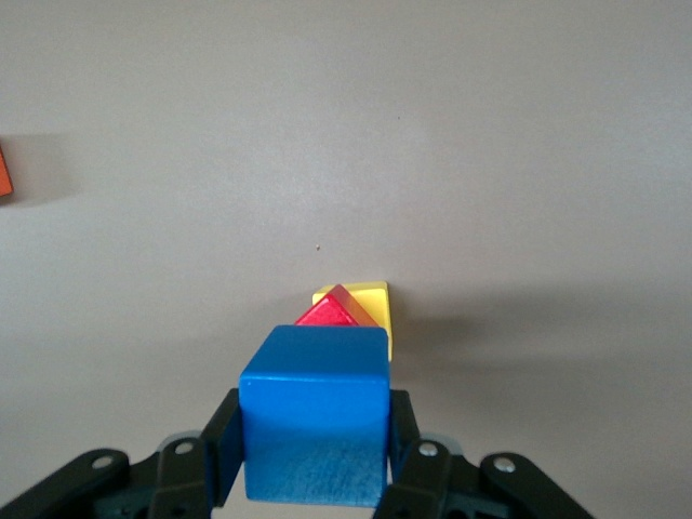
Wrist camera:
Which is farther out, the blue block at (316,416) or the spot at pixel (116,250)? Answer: the spot at pixel (116,250)
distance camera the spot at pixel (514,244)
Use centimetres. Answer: 30.9 centimetres
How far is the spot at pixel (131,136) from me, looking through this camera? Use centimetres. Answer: 33.2 centimetres
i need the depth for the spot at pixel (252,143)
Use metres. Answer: 0.323 metres
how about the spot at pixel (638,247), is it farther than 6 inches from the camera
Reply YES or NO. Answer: YES
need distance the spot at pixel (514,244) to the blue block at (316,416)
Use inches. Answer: 9.0 inches
